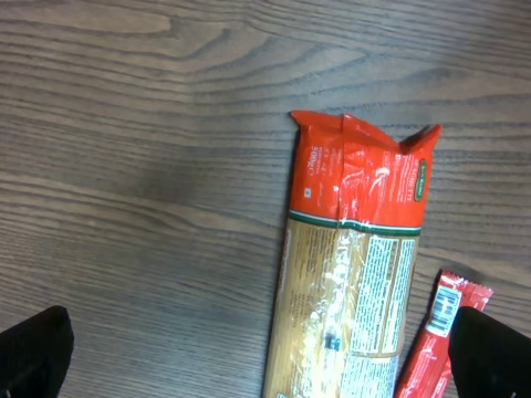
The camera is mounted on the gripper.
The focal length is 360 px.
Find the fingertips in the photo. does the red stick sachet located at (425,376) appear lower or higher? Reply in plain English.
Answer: In the photo, the red stick sachet located at (425,376) appears lower than the fingertips.
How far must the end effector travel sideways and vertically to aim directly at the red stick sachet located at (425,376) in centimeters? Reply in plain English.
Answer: For the TCP to aim directly at the red stick sachet located at (425,376), the required in-plane correction is 11.8 centimeters right and 14.6 centimeters down.
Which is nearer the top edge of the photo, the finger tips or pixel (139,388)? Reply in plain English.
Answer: The finger tips are nearer the top of the photo than pixel (139,388).
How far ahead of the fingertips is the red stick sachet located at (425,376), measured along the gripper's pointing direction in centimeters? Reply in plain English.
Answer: The forward distance from the fingertips along the gripper's axis to the red stick sachet located at (425,376) is 9.8 centimeters.
